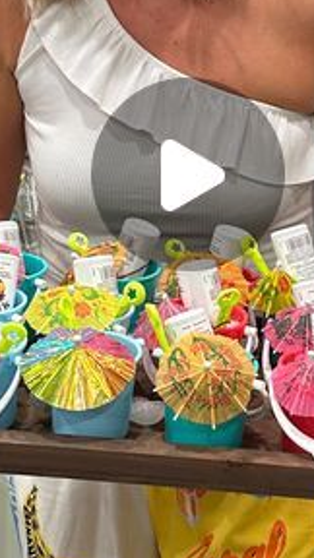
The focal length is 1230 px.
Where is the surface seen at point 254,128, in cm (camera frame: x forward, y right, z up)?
(137, 11, 17)

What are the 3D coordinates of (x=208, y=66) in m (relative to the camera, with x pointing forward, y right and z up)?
(1.38, 0.06, 0.24)

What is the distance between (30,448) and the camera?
1.09 m

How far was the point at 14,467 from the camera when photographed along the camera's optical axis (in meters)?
1.10

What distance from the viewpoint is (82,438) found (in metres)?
1.10

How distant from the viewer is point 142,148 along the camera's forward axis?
4.48 feet

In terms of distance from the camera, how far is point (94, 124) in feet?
4.55

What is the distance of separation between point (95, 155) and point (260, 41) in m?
0.23

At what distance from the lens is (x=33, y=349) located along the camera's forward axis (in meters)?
1.11

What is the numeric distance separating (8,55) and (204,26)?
0.78 ft

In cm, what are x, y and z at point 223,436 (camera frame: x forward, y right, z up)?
(109, 6, -14)

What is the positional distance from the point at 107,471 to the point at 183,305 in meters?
0.20

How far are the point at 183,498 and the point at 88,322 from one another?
0.24 metres

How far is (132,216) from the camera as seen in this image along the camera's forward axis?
4.54 ft

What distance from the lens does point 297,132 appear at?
139 cm

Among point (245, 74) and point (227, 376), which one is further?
point (245, 74)

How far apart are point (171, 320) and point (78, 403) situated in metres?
0.13

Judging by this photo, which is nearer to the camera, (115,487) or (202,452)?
(202,452)

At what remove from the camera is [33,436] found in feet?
3.61

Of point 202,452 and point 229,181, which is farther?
point 229,181

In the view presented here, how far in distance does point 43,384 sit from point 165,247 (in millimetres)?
321
